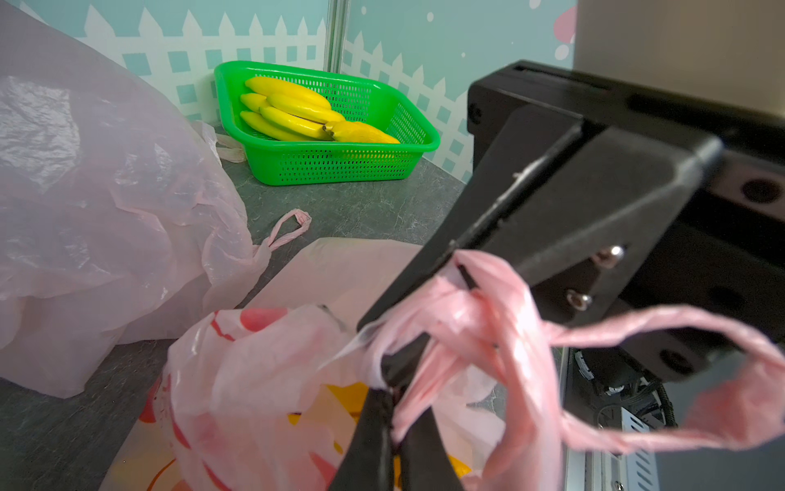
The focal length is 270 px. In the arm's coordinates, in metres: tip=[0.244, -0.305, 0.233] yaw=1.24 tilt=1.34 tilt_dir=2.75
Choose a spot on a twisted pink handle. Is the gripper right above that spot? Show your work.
Twisted pink handle: at (480, 322)
Going straight down, the gripper lands at: (396, 393)
Gap right in the picture ~ 0.006 m
Gap up in the picture ~ -0.006 m (measured parallel to the ground, though from here the point appears above the landing spot)
Picture right, in the arm's axes = (cos(yaw), sin(yaw)) = (cos(1.24), sin(1.24)) = (0.325, 0.946)
Picture up, in the arm's axes = (-sin(yaw), cos(yaw)) = (-0.946, 0.325)
Move = gap right * picture right + gap up * picture up = 0.006 * (0.325, 0.946) + (-0.006) * (-0.946, 0.325) = (0.008, 0.004) m
New position = tip + move = (0.244, -0.305) + (0.008, 0.004) = (0.252, -0.301) m
Length of the move = sqrt(0.008**2 + 0.004**2) = 0.009 m
Lined up (within 0.02 m)? 0.009 < 0.02, so yes
